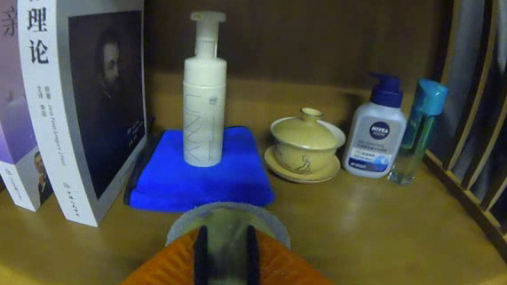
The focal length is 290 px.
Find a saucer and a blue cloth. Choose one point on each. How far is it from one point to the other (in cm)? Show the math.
Saucer: pixel (277, 169), depth ≈ 29.9 cm
Blue cloth: pixel (175, 186), depth ≈ 25.2 cm
Difference in the image plane ≈ 9.9 cm
Depth difference = 29.9 - 25.2 = 4.7 cm
Total distance = sqrt(difference in the image plane^2 + depth difference^2) = sqrt(9.9^2 + 4.7^2) = 11.0 cm
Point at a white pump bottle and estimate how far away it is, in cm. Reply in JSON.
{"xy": [206, 68], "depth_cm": 26.2}
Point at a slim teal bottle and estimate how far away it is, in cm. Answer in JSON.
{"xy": [431, 93], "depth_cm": 25.2}
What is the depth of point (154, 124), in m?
0.384
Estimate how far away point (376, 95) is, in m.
0.284
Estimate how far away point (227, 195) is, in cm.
25.3
